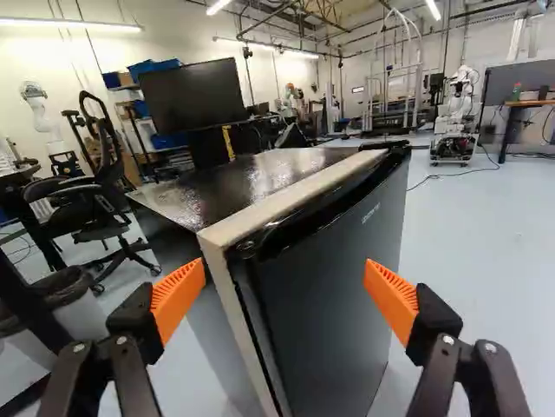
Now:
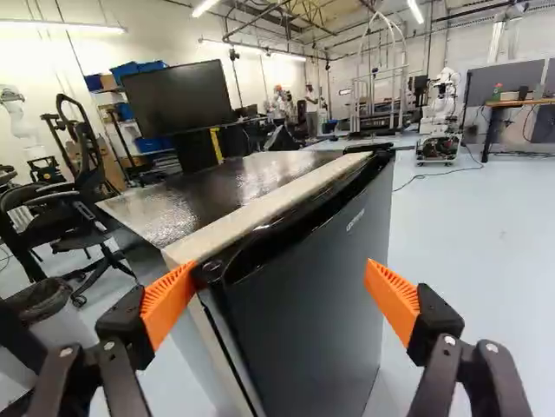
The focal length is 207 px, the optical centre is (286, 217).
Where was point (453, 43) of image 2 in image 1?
[471, 41]
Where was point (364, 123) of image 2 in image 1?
[377, 122]
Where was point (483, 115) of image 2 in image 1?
[501, 115]
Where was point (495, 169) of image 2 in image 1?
[512, 171]
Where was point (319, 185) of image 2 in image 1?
[334, 181]
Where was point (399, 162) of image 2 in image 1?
[413, 162]
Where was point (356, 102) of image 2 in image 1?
[369, 101]
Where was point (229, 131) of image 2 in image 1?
[241, 129]
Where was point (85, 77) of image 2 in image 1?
[103, 75]
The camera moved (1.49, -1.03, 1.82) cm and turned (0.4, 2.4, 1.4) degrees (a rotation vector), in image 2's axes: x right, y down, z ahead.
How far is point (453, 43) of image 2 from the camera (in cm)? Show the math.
In image 1: (471, 41)
Lens distortion: too large to triangulate
Depth by eye ≈ 577.6 cm
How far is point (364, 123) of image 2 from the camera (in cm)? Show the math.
In image 1: (377, 122)
Lens distortion: small
Without the rotation = (377, 122) rotated by (-0.4, -2.4, -1.4) degrees = (364, 123)
Parallax in x = 364 - 364 = 0 px, too small to triangulate
Depth by eye ≈ 604.4 cm
